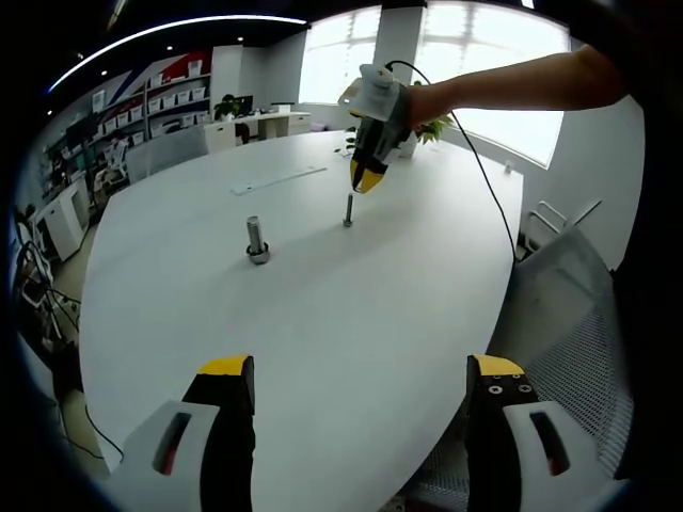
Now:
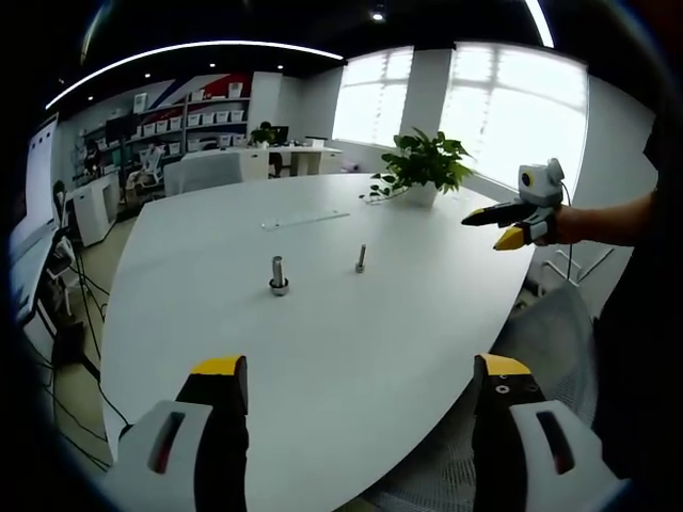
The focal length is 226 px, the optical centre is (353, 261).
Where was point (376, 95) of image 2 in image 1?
[342, 55]
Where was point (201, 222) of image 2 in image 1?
[168, 200]
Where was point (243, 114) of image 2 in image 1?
[205, 91]
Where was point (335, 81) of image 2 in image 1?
[299, 46]
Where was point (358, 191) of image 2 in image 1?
[332, 145]
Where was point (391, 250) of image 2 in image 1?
[376, 200]
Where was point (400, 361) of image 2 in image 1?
[409, 320]
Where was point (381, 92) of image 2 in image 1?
[348, 52]
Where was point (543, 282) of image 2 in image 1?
[529, 233]
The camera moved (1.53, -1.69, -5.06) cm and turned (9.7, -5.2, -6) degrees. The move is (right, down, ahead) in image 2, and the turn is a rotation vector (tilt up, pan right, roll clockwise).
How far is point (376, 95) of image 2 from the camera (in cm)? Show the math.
In image 1: (342, 55)
Lens distortion: too large to triangulate
Estimated depth ≈ 294.4 cm
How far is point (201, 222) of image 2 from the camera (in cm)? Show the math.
In image 1: (168, 200)
Lens distortion: too large to triangulate
Estimated depth ≈ 57.3 cm
